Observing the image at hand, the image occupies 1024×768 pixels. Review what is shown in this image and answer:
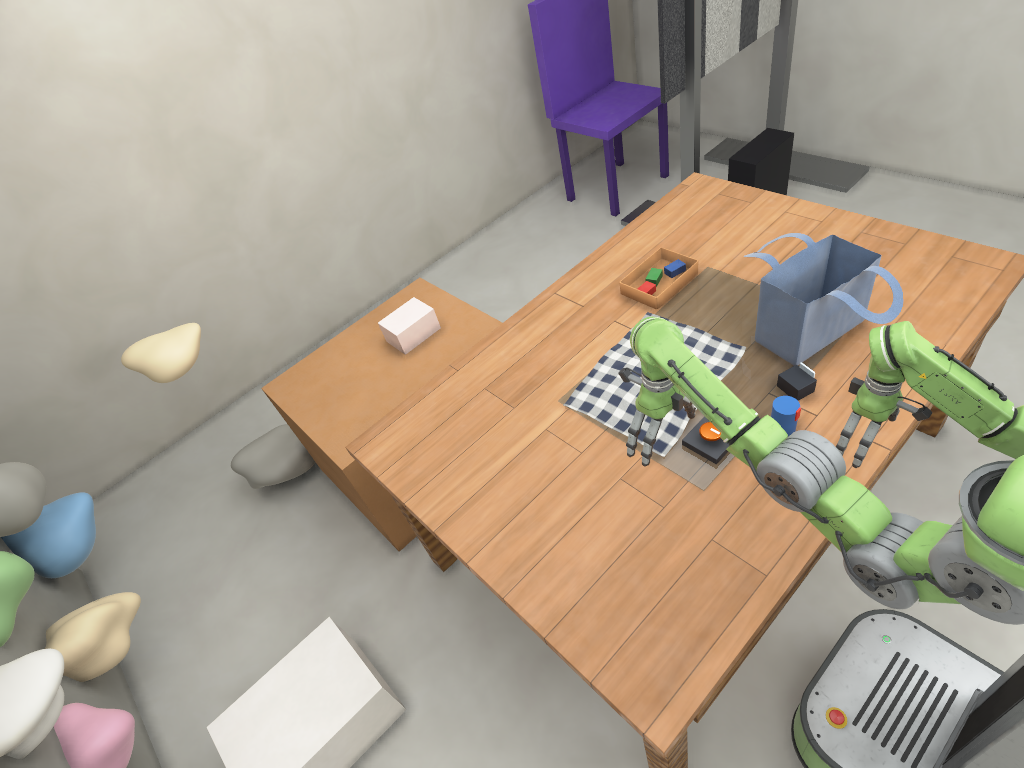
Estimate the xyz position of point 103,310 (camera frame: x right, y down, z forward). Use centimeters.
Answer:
(-174.1, -31.3, 259.6)

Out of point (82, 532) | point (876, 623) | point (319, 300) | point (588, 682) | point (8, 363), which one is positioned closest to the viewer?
point (588, 682)

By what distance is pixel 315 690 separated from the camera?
183.5 centimetres

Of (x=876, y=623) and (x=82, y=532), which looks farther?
(x=82, y=532)

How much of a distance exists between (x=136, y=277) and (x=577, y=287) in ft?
6.338

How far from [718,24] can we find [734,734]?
2.824 m

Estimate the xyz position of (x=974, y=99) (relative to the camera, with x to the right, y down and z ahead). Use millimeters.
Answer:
(2204, -1356, 2903)

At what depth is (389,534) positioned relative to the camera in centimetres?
227.6

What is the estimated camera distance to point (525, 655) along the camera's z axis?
1.994 metres

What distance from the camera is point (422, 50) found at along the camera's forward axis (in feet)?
10.077

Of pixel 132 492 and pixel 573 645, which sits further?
pixel 132 492

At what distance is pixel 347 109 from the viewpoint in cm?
294.0

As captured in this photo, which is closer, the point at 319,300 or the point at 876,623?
the point at 876,623

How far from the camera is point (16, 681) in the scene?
1419mm

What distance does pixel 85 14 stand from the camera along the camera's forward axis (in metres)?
2.156

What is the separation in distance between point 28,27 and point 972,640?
3.573m

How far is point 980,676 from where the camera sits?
4.874 feet

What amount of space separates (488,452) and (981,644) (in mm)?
1522

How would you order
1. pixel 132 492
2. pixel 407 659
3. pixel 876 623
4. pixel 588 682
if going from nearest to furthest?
pixel 588 682
pixel 876 623
pixel 407 659
pixel 132 492

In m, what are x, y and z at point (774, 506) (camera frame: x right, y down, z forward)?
(0.592, 0.276, 1.373)

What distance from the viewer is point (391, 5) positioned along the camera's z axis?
113.00 inches

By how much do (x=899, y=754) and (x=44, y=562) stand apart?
2714mm

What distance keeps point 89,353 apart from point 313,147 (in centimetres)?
135.7
